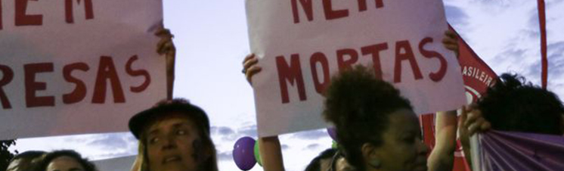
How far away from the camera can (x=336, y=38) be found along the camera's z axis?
160 inches

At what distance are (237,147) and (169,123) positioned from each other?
7703 mm

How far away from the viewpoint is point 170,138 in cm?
330

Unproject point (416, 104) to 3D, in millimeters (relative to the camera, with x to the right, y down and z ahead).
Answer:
(509, 73, 3855)

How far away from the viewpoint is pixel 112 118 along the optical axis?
394 cm

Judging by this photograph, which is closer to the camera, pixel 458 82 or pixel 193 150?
pixel 193 150

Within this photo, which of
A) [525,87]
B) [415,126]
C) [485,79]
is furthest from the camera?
[485,79]

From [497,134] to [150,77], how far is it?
58.2 inches

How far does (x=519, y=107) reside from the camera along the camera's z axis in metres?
3.40

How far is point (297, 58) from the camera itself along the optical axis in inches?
157

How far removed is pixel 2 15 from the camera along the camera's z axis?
13.1ft

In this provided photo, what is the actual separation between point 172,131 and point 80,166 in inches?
29.6

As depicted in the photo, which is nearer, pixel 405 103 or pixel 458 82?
pixel 405 103

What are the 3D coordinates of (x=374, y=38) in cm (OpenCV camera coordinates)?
(36, -18, 403)

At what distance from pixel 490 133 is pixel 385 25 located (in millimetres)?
1082

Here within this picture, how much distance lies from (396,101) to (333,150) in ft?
6.16

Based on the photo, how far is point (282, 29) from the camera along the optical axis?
4.05 meters

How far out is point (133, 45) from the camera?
403cm

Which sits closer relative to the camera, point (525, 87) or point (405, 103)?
point (405, 103)

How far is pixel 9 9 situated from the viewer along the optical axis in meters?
4.01

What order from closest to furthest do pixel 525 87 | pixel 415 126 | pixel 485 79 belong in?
pixel 415 126, pixel 525 87, pixel 485 79

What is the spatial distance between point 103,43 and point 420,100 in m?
1.24

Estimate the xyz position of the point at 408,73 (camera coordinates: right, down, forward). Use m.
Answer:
(0.48, -0.05, 3.91)
